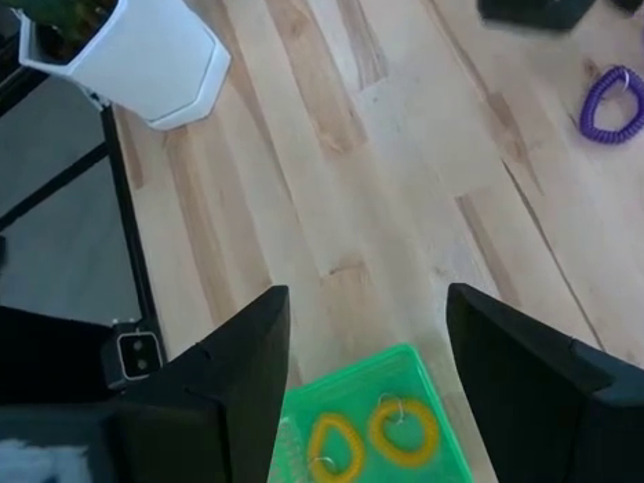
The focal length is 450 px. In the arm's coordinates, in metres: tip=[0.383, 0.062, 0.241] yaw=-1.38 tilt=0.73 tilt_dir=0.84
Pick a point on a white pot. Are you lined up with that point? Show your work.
White pot: pixel (151, 62)
Spot straight below the gripper: (510, 318)
Error right in the image ≈ -0.271 m
Error up in the image ≈ 0.222 m
Image right, in the arm's axes = (cos(yaw), sin(yaw)) = (cos(-1.38), sin(-1.38)) = (0.190, -0.982)
Image up, in the arm's axes = (-sin(yaw), cos(yaw)) = (0.982, 0.190)
Move = error right × image right + error up × image up = -0.271 × (0.190, -0.982) + 0.222 × (0.982, 0.190) = (0.167, 0.308) m
New position = tip + move = (0.383, 0.062) + (0.167, 0.308) = (0.550, 0.370) m
Length of the move = √(0.167² + 0.308²) = 0.350 m
Lined up (within 0.02 m)? 0.350 ≥ 0.02, so no
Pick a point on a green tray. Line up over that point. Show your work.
Green tray: pixel (346, 392)
Spot straight below the gripper: (510, 318)
Error right in the image ≈ -0.126 m
Error up in the image ≈ -0.058 m
Image right, in the arm's axes = (cos(yaw), sin(yaw)) = (cos(-1.38), sin(-1.38)) = (0.190, -0.982)
Image up, in the arm's axes = (-sin(yaw), cos(yaw)) = (0.982, 0.190)
Move = error right × image right + error up × image up = -0.126 × (0.190, -0.982) + (-0.058) × (0.982, 0.190) = (-0.081, 0.113) m
New position = tip + move = (0.383, 0.062) + (-0.081, 0.113) = (0.302, 0.175) m
Length of the move = √((-0.081)² + 0.113²) = 0.139 m
Lined up before the move (within 0.02 m)? 0.139 ≥ 0.02, so no
